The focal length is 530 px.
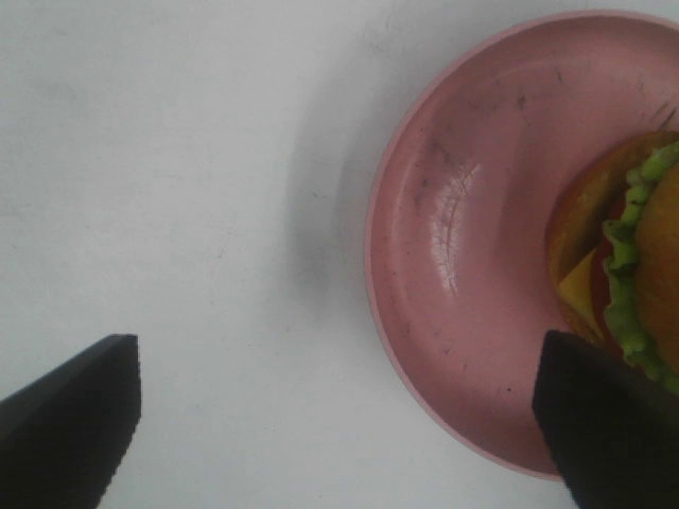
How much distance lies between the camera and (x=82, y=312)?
24.4cm

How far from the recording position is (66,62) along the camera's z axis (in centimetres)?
23.8

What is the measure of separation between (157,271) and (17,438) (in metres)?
0.17

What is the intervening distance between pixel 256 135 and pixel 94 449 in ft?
0.57

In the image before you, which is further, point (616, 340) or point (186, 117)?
point (186, 117)

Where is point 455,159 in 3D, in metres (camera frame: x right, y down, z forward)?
(0.056, -0.036, 0.255)

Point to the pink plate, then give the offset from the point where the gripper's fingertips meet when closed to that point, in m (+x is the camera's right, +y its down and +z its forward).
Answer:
(456,212), offset (0.057, -0.042, 0.138)

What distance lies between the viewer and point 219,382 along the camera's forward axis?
0.25m

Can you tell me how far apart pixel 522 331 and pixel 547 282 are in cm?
2.7

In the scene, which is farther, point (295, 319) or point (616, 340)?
point (295, 319)

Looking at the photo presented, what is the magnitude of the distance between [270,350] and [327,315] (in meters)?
0.03

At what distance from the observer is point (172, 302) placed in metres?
0.25

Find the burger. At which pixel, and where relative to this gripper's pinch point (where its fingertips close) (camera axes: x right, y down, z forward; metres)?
(628, 266), offset (0.110, -0.019, 0.083)

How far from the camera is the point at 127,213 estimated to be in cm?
24.4

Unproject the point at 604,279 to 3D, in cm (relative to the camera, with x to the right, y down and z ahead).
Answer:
(10.3, 1.8, 20.8)

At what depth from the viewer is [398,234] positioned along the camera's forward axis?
25.5 centimetres

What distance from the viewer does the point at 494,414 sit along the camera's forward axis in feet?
0.85

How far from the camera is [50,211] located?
0.789 feet
